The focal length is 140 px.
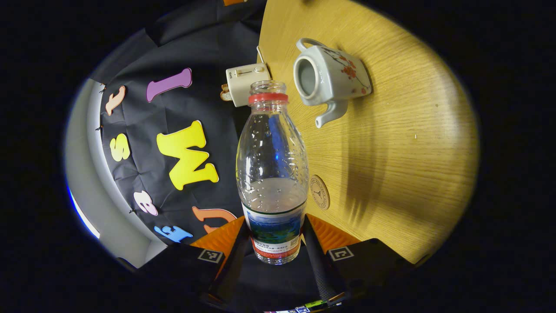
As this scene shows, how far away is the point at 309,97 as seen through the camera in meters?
0.10

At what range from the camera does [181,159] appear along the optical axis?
538 mm

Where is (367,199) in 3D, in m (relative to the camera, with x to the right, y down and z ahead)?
(0.112, 0.057, 0.140)

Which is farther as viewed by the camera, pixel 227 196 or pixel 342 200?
pixel 227 196

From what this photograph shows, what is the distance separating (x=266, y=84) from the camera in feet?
0.30

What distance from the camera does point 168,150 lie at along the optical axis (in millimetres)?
519

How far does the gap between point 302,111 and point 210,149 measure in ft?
1.49

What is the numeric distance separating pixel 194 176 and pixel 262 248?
22.99 inches

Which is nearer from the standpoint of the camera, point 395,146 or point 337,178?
point 395,146

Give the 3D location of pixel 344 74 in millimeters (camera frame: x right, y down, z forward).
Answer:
(45, -65, 69)

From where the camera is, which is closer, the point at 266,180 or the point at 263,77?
the point at 266,180

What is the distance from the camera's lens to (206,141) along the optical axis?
0.55m

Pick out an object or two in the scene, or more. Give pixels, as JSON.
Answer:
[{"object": "water bottle", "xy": [272, 174]}, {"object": "coaster", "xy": [319, 192]}]

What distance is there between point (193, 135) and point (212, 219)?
493 millimetres

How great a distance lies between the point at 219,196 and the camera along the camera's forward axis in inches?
23.48

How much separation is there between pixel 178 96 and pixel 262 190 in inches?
28.67

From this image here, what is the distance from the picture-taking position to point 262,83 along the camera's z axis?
9.1 centimetres

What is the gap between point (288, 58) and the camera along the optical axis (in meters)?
0.24
